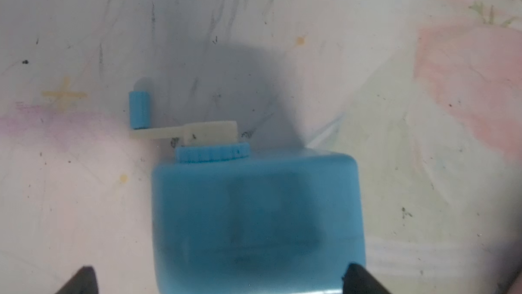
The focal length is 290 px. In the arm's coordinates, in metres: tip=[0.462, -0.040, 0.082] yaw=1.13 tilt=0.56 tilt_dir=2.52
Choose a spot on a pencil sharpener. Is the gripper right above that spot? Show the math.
Pencil sharpener: at (256, 214)
Where the gripper would land: (216, 251)
Gap right in the picture ≈ 0.017 m
Gap up in the picture ≈ 0.011 m
Picture right, in the arm's axes = (cos(yaw), sin(yaw)) = (cos(1.13), sin(1.13)) = (0.427, 0.904)
Picture up, in the arm's axes = (-sin(yaw), cos(yaw)) = (-0.904, 0.427)
Move = gap right × picture right + gap up × picture up = 0.017 × (0.427, 0.904) + 0.011 × (-0.904, 0.427) = (-0.003, 0.020) m
Goal = tip + move = (0.462, -0.040) + (-0.003, 0.020) = (0.459, -0.020) m
Length of the move = √((-0.003)² + 0.020²) = 0.02022 m
Lined up (within 0.02 m)? 0.02022 ≥ 0.02, so no
